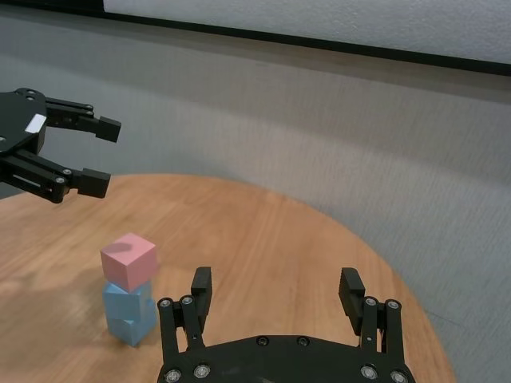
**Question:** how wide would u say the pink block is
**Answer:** about 1.8 inches

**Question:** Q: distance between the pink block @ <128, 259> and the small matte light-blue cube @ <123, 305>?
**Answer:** about 1.8 inches

